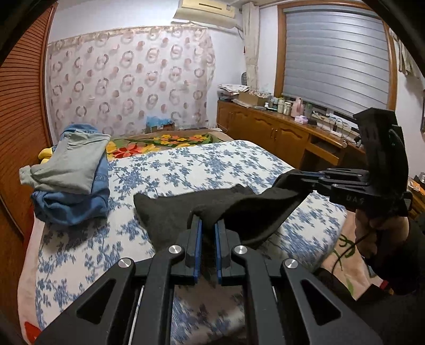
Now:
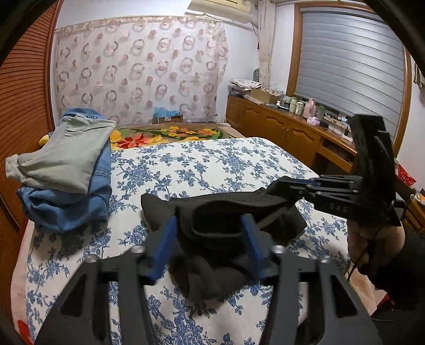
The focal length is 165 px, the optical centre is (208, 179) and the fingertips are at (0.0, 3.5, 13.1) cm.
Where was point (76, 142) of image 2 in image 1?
[78, 154]
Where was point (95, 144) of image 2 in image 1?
[94, 154]
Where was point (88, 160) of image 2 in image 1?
[90, 168]
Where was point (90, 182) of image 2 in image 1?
[92, 185]
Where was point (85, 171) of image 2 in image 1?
[88, 177]
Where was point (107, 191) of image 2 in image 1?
[106, 193]
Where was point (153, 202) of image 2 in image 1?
[144, 200]
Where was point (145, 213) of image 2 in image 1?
[137, 209]
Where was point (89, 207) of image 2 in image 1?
[91, 205]
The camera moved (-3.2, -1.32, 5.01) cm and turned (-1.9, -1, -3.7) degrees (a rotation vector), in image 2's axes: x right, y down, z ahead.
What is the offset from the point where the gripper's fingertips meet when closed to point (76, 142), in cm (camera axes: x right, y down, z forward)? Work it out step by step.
In image 1: (78, 154)
Lens distortion: too large to triangulate
Depth by eye: about 19.3 cm
Right of the camera: about -20.6 cm
Down from the camera: about -5.7 cm
Offset = (right, down, depth) - fingertips = (-20.6, -5.7, 19.3) - (0.0, 3.5, 13.1) = (-20.6, -9.2, 6.2) cm
Between the fingers? no
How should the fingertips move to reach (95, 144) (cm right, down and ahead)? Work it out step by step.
In image 1: (94, 154)
Lens distortion: too large to triangulate
Depth by eye: about 20.5 cm
Right of the camera: about -17.2 cm
Down from the camera: about -5.4 cm
Offset = (right, down, depth) - fingertips = (-17.2, -5.4, 20.5) - (0.0, 3.5, 13.1) = (-17.2, -8.9, 7.4) cm
Between the fingers? no
